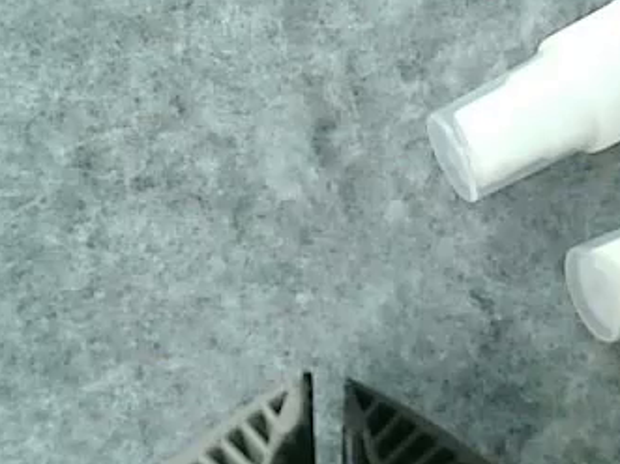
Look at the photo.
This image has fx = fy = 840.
Looking through the camera, the spot at pixel (568, 75) is about 0.14 metres away.
The 3D distance between the spot at pixel (34, 66) and the spot at pixel (491, 90) comes to 0.08 metres.
Measured in 3D, the distance from the spot at pixel (96, 429) to the spot at pixel (246, 449) is 0.04 metres.
Of the spot at pixel (280, 427) and the spot at pixel (96, 429), the one farther from the camera is the spot at pixel (96, 429).
The 3D distance between the spot at pixel (392, 118) and the spot at pixel (568, 75) comes to 0.03 metres.
The camera sees the spot at pixel (392, 118) at a depth of 0.16 metres.
The depth of the spot at pixel (246, 449) is 0.12 metres.
Given the spot at pixel (34, 66) and the spot at pixel (491, 90), the farther one from the lens is the spot at pixel (34, 66).
